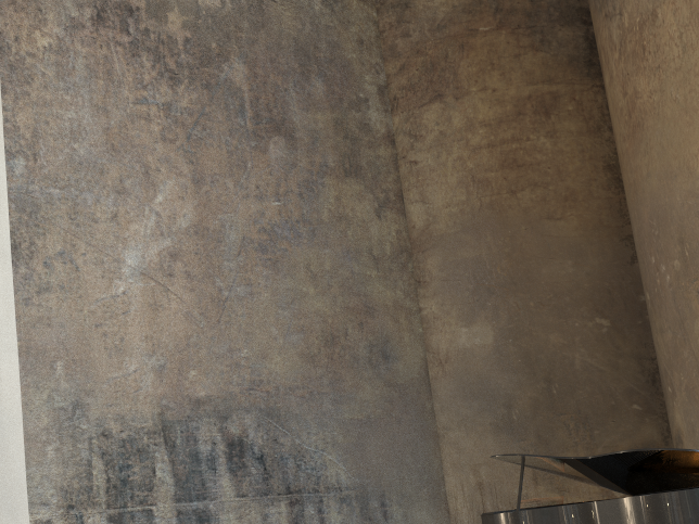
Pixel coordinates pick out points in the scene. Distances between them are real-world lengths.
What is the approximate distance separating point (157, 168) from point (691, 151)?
398cm

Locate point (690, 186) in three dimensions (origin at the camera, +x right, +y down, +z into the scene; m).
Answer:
(2.40, -0.52, 6.98)

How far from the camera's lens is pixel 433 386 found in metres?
8.80

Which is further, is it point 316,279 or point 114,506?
point 316,279

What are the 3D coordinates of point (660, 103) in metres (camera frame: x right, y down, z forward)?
(2.27, -1.14, 7.33)

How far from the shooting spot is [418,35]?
31.8ft

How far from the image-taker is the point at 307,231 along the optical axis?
8457mm

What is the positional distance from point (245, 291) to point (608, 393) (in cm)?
336

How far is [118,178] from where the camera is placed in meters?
7.41

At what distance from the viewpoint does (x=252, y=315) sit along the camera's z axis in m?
7.80

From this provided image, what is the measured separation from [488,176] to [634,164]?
63.3 inches

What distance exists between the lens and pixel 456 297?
351 inches

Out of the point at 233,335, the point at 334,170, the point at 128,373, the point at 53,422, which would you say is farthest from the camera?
the point at 334,170

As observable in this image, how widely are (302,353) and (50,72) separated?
2971 millimetres

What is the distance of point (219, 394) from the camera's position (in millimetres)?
7363

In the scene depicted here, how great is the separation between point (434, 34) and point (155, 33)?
9.50 feet

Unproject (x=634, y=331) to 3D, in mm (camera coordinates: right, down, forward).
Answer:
(2571, 639, 8781)

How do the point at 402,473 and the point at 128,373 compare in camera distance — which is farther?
the point at 402,473

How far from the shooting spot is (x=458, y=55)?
952 centimetres

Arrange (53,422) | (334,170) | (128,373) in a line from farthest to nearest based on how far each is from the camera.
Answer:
(334,170) → (128,373) → (53,422)

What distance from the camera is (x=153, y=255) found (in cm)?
739

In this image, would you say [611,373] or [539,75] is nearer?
[611,373]

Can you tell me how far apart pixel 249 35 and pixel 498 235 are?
2.89m
